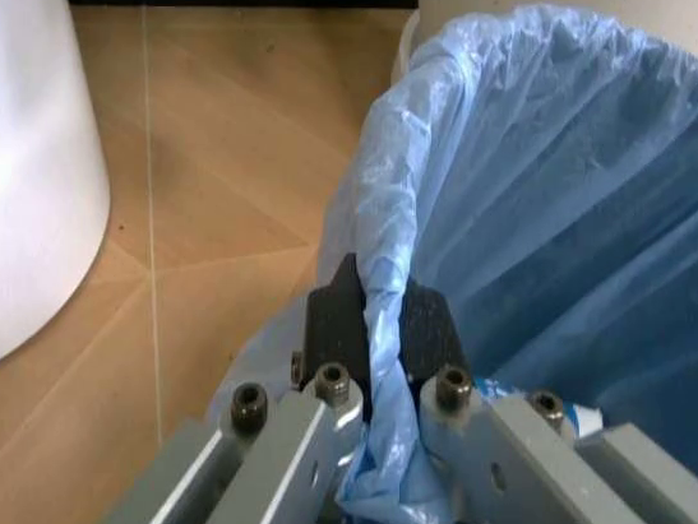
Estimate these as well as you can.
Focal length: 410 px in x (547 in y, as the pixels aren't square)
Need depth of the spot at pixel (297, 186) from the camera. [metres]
About 0.596 metres
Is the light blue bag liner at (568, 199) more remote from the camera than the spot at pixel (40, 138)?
Nope
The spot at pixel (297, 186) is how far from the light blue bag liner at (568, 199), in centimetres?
About 44.0 centimetres
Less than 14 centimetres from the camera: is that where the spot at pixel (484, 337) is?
Nope
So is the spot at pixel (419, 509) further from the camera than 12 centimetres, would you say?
Nope
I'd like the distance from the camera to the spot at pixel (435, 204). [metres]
About 0.177 metres
